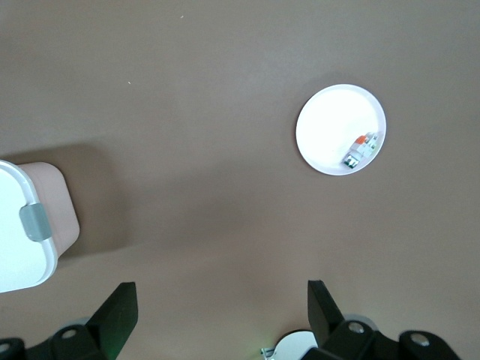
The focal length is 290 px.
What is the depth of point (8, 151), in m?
0.622
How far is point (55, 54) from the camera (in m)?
0.578
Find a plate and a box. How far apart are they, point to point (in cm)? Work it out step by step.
Plate: at (330, 131), depth ~ 60.7 cm
Box: at (23, 233), depth ~ 49.6 cm
Difference across the image ~ 59.5 cm
Depth difference = 60.7 - 49.6 = 11.1 cm
Straight-line distance = sqrt(difference across the image**2 + depth difference**2) = sqrt(59.5**2 + 11.1**2) = 60.5 cm
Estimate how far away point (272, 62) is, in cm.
58.1
